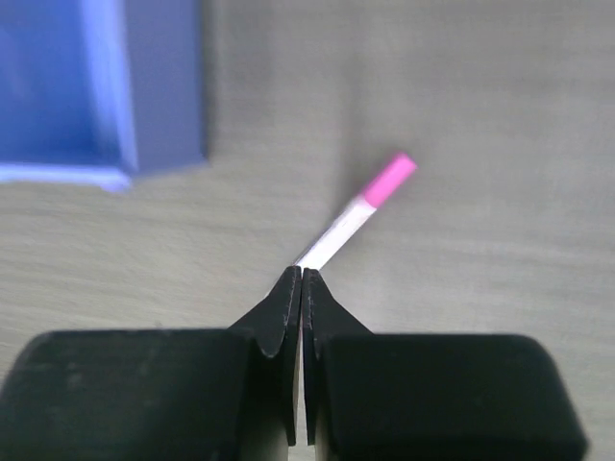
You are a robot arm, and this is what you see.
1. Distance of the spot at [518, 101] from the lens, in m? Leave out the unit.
0.182
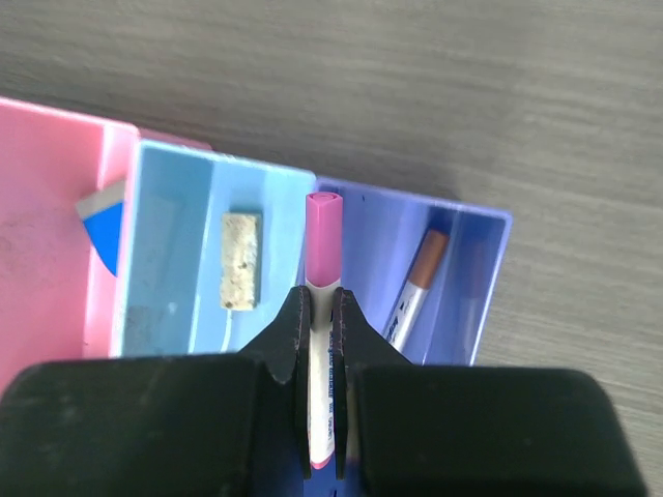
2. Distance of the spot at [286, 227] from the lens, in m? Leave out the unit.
0.228
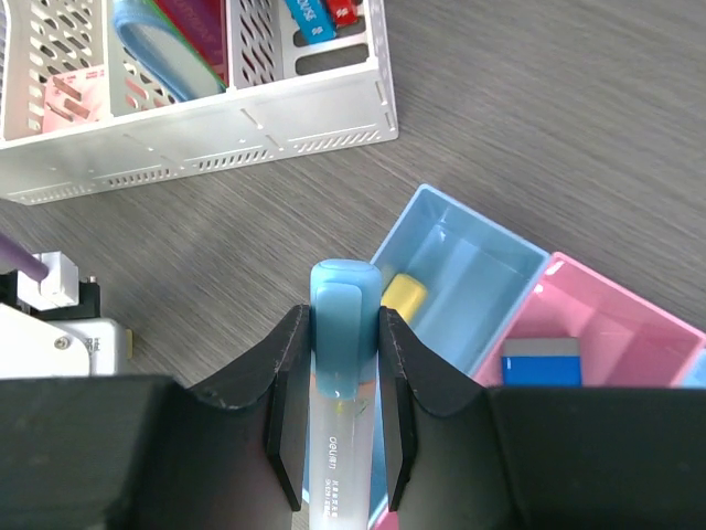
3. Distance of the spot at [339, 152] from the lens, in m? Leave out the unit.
0.314
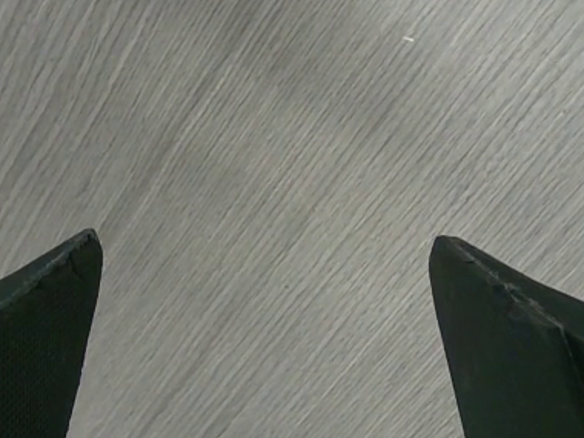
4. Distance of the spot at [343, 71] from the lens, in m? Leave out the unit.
0.232
